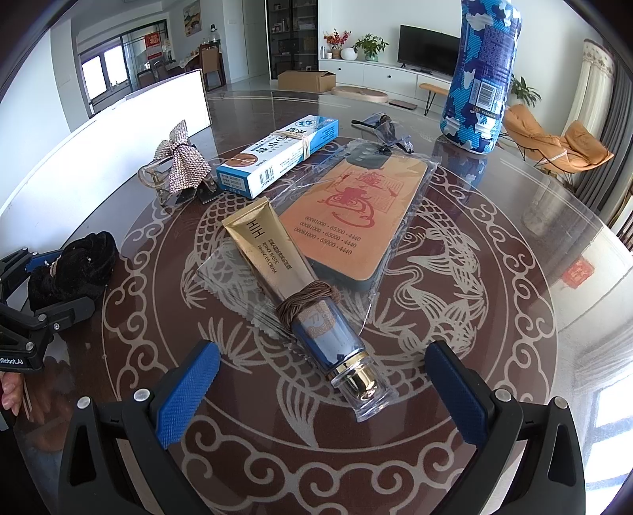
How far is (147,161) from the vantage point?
0.24 metres

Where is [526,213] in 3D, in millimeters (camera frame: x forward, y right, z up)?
(183, 217, 62)

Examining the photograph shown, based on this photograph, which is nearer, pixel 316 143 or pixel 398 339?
pixel 398 339

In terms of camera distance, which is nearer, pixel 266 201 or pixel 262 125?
pixel 266 201

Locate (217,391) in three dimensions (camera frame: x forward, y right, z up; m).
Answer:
(0.099, -0.050, -0.057)

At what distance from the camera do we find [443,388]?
83 millimetres

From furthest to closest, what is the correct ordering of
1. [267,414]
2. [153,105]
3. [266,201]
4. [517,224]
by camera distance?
[153,105]
[517,224]
[266,201]
[267,414]

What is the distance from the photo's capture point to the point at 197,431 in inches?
3.38

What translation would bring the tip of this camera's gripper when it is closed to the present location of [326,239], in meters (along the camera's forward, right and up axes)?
(0.009, 0.002, 0.055)

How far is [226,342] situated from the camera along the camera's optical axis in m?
0.11

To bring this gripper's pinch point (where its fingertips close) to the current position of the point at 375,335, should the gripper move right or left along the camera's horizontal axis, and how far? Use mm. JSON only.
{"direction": "right", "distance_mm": 26}

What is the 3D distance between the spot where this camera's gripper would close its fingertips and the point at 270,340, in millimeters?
30

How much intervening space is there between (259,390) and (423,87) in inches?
99.56

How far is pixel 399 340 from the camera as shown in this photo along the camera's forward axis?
11.5 centimetres

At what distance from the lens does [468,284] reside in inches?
5.26

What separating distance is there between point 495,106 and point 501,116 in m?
0.02

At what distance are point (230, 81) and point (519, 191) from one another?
15.070 ft

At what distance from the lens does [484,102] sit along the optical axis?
0.614ft

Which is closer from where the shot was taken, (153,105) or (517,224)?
(517,224)

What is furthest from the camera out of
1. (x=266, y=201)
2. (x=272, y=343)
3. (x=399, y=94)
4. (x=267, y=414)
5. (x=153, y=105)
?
(x=399, y=94)

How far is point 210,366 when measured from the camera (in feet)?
0.31

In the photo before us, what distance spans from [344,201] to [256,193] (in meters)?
0.07

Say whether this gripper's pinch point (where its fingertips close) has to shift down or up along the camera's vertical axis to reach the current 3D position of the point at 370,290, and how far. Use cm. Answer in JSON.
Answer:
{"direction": "up", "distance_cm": 2.7}

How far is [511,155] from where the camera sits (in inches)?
10.82

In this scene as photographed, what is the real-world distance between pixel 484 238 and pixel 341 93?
2.50m

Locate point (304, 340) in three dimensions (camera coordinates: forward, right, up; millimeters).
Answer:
(98, -7, -28)

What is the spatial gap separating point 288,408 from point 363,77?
2.91 meters
